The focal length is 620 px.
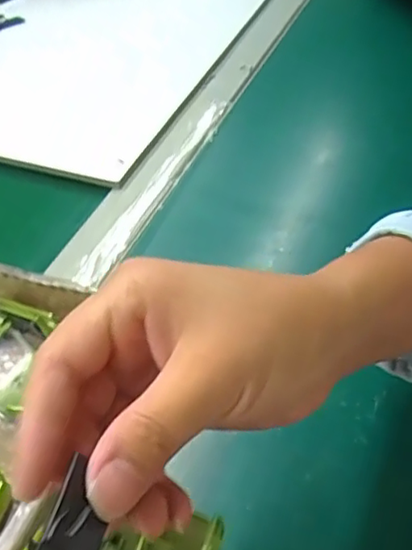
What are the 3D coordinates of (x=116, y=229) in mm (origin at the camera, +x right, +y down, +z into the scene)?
(-62, -32, 432)

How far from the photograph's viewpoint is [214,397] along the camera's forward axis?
7.11 inches

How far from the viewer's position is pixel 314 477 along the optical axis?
0.306 metres

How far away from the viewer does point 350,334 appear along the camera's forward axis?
0.690 ft

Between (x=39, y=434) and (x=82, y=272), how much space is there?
0.788 feet

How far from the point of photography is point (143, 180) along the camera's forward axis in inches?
18.36

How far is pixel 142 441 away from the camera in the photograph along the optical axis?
0.579ft

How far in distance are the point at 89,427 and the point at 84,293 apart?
0.146m

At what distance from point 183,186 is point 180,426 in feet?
0.967

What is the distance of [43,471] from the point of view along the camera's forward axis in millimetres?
176

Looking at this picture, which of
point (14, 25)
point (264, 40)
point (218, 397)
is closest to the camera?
point (218, 397)

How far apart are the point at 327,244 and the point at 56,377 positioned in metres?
0.268

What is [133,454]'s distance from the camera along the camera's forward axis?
176 mm

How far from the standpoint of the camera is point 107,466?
174mm

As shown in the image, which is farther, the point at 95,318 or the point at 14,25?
the point at 14,25

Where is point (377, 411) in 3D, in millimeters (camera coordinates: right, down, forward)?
(90, 72, 323)

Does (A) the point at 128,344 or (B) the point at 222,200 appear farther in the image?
(B) the point at 222,200

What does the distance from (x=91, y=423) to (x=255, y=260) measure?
228 millimetres

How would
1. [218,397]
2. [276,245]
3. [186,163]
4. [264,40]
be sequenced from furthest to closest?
[264,40], [186,163], [276,245], [218,397]

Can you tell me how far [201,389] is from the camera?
0.180 metres

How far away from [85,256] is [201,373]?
0.253 metres

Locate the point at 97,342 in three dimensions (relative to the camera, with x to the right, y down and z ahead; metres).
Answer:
(-0.032, 0.020, 0.188)

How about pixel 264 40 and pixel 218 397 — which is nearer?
pixel 218 397
